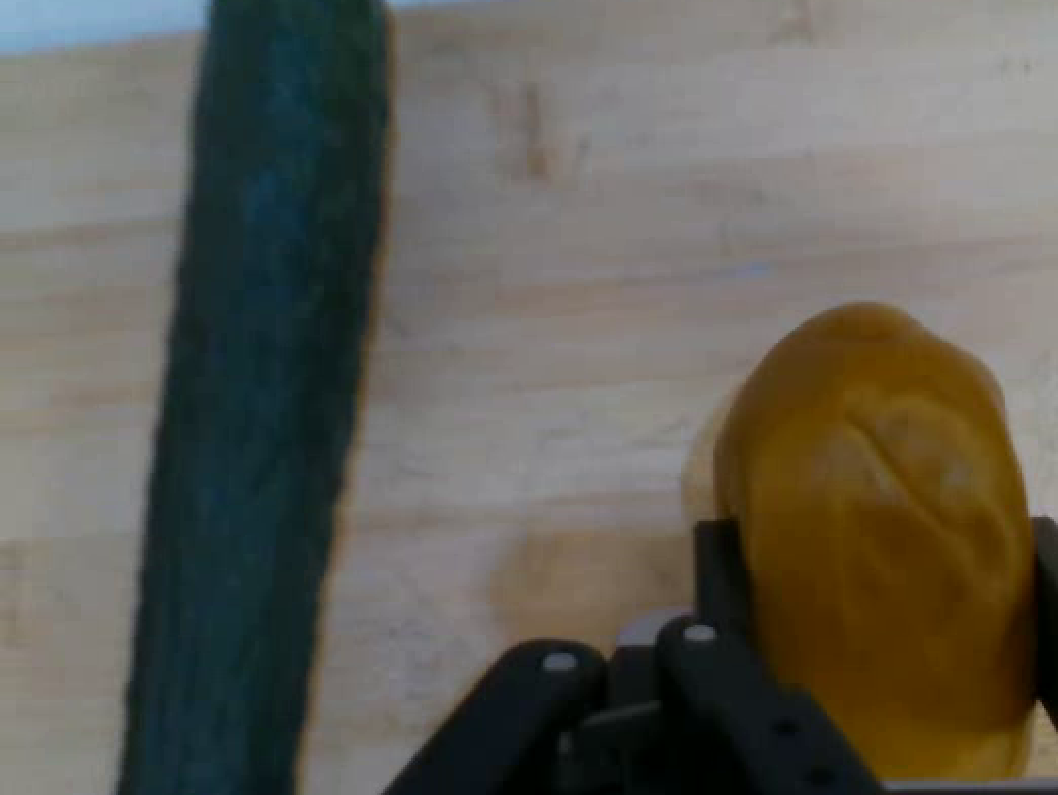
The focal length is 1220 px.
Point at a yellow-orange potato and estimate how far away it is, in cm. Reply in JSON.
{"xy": [876, 520], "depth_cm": 16.0}
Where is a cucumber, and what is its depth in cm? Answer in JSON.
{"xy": [252, 398], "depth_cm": 25.0}
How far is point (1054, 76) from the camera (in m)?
0.28
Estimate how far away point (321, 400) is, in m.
0.26
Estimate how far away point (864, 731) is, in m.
0.16
